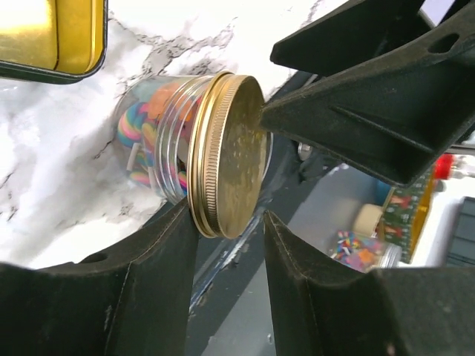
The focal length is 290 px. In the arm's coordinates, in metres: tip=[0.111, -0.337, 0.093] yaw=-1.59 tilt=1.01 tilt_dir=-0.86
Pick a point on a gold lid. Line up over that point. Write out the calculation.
Gold lid: at (228, 142)
Going straight down, the gripper lands at: (227, 218)
Offset right in the picture ≈ -0.001 m
Offset up in the picture ≈ 0.039 m
Picture right, in the arm's axes = (cos(yaw), sin(yaw)) = (cos(-1.59), sin(-1.59)) = (-0.019, -1.000)
Picture up, in the arm's axes = (-sin(yaw), cos(yaw)) = (1.000, -0.019)
Move = offset right * picture right + offset up * picture up = -0.001 * (-0.019, -1.000) + 0.039 * (1.000, -0.019) = (0.039, 0.000) m
Target = tip + move = (0.111, -0.337) + (0.039, 0.000) = (0.150, -0.337) m
Distance to move = sqrt(0.039^2 + 0.000^2) = 0.039 m
Already lined up (within 0.02 m)? 0.039 >= 0.02, so no
